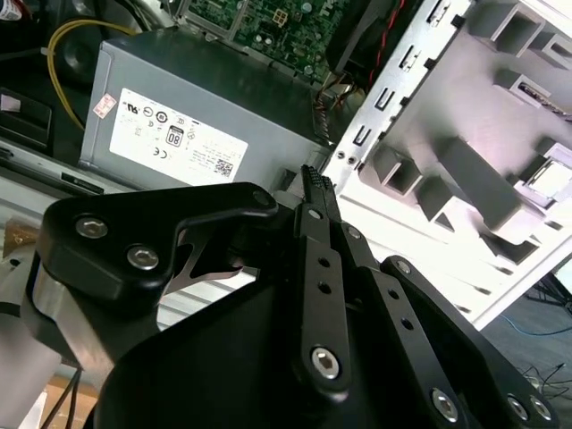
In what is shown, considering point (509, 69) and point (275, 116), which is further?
point (509, 69)

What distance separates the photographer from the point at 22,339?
38.9 centimetres

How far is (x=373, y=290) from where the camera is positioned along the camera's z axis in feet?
0.303

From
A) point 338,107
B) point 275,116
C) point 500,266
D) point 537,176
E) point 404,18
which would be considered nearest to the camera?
point 404,18

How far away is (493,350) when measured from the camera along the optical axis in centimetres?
9.1

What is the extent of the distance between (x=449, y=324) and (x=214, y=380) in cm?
6.8

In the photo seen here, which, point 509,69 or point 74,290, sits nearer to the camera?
point 74,290

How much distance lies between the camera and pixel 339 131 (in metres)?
0.244

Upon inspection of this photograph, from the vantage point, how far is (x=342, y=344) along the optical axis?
0.227 feet

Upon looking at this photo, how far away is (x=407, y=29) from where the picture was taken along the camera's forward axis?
0.537 feet

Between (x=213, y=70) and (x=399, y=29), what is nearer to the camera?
(x=399, y=29)

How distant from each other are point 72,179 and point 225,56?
0.151m

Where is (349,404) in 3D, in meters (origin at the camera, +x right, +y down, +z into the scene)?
(0.012, 0.036, 0.065)

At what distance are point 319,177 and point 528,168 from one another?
322 mm

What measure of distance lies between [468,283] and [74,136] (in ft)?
1.571

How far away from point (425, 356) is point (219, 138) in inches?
6.73

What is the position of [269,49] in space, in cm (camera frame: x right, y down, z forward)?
(-1.4, -14.6, 31.5)

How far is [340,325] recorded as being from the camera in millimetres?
74

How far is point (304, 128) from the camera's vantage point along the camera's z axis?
0.223 metres

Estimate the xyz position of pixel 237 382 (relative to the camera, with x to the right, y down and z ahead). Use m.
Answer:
(-0.008, 0.030, 0.061)

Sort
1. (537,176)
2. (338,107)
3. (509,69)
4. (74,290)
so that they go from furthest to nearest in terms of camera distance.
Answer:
(537,176) → (509,69) → (338,107) → (74,290)

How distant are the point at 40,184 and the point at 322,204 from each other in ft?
0.621

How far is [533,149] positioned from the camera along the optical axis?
36.1cm
